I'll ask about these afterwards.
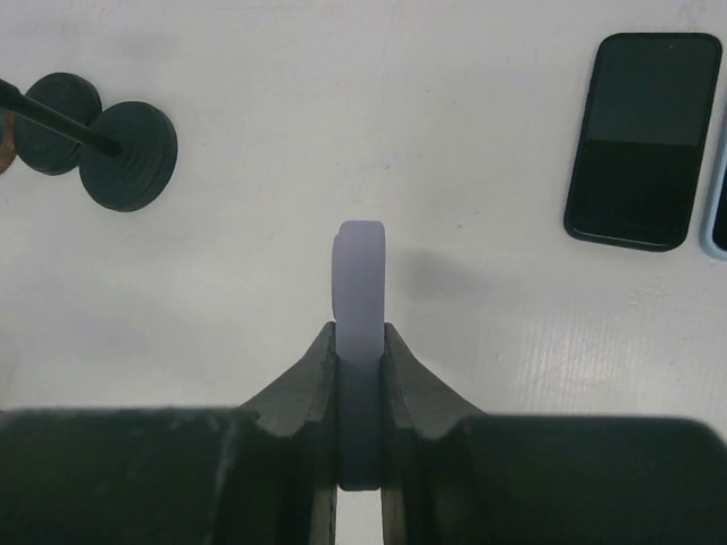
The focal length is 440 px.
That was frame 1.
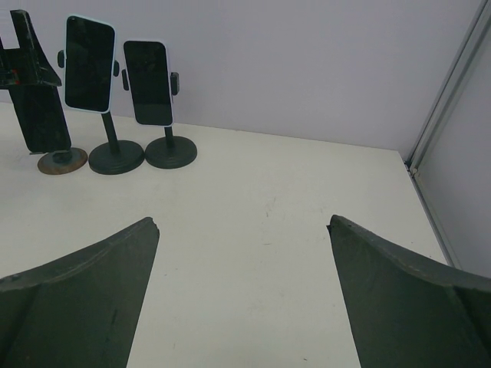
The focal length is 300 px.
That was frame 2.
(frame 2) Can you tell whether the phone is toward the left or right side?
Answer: left
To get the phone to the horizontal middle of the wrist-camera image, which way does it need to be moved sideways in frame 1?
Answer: left
